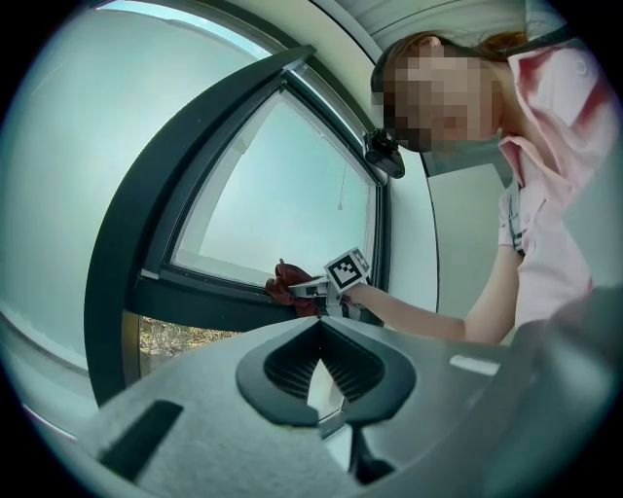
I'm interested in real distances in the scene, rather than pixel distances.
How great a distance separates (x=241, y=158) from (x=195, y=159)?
0.175m

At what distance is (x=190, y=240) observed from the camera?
0.924 feet

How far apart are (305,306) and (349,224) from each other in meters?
0.499

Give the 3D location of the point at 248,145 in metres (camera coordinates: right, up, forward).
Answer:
(-0.205, 0.315, 0.387)

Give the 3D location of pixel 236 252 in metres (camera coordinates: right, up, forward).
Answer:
(-0.203, -0.017, 0.356)

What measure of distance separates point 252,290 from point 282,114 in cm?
67.0

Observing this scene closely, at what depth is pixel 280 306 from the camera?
0.352m

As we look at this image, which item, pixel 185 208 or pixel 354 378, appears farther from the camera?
pixel 185 208

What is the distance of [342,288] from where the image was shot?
28.4 centimetres

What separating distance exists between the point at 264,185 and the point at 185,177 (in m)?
0.236

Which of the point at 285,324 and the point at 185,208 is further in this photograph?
the point at 185,208

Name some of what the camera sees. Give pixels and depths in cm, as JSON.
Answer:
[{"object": "cloth", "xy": [281, 292], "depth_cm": 34.1}]

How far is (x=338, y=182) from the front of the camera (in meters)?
0.691

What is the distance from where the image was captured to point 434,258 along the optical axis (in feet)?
2.020

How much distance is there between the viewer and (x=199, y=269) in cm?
29.1

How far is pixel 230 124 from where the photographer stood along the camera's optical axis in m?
0.271

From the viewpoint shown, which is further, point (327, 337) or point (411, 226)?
point (411, 226)

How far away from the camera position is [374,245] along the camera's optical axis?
0.778 meters
